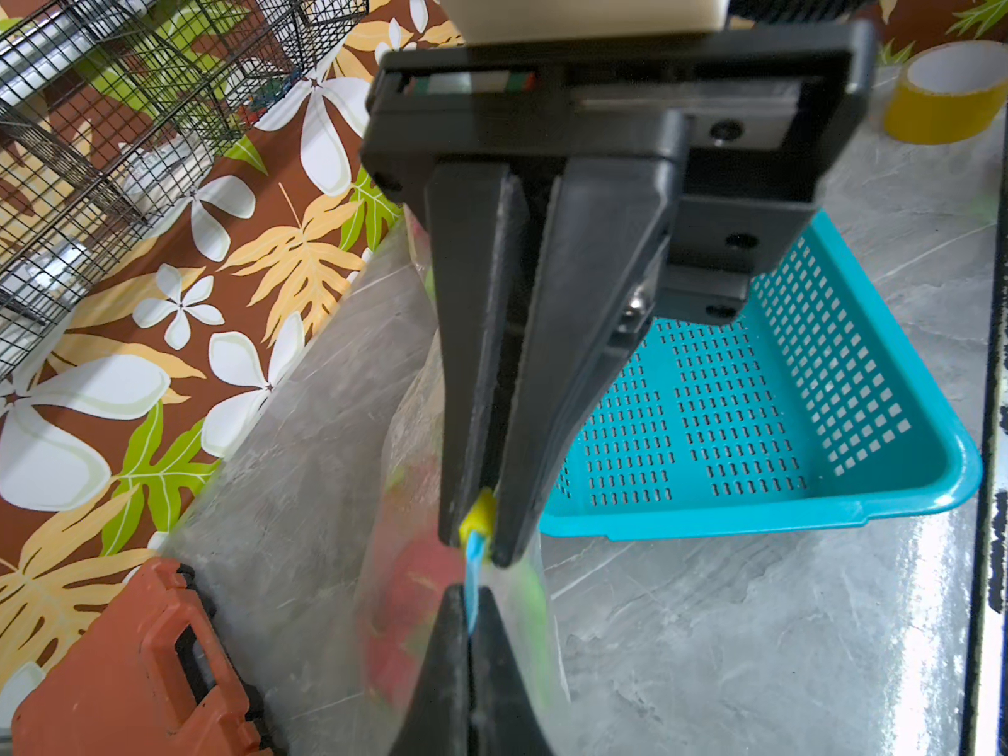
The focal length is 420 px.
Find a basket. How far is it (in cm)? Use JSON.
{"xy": [780, 421], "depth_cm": 37.0}
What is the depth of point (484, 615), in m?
0.082
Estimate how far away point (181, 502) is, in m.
0.594
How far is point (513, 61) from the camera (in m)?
0.091
